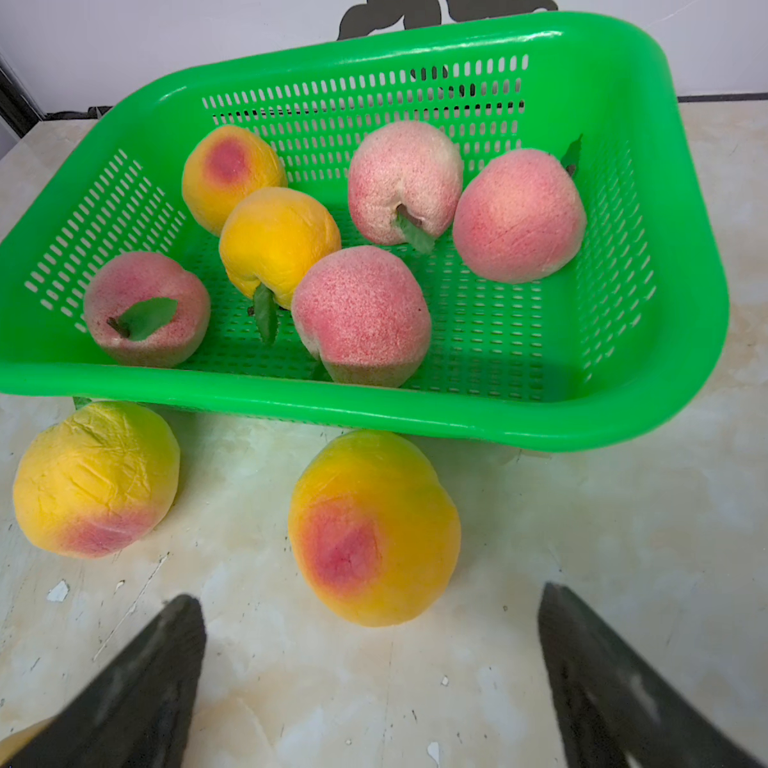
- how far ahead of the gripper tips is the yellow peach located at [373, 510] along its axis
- The yellow peach located at [373, 510]: 6.8 cm.
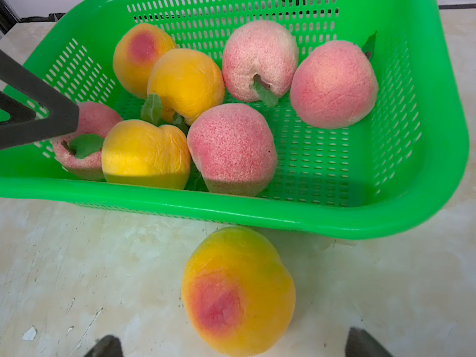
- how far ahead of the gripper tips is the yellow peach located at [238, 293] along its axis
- The yellow peach located at [238, 293]: 6.3 cm.
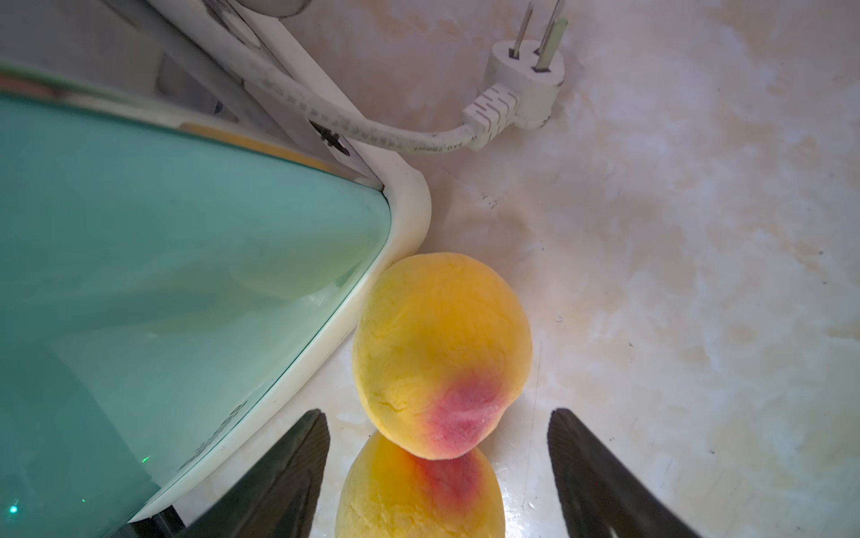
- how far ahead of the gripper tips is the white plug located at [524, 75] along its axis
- The white plug located at [524, 75]: 7.8 cm.
